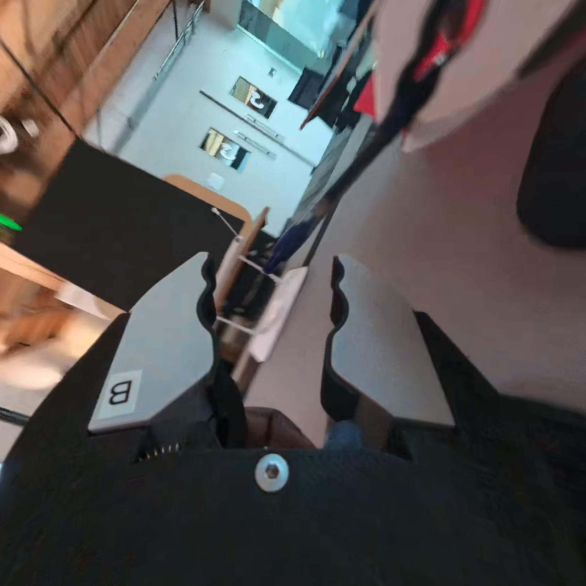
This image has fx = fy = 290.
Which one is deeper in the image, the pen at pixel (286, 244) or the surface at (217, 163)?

surface at (217, 163)

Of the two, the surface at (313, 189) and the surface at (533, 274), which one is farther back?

surface at (313, 189)

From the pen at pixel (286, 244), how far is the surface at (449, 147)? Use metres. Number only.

0.33

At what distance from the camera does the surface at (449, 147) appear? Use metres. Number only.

0.36

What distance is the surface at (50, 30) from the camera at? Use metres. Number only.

2.36

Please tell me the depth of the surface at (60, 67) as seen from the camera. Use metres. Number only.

3.03

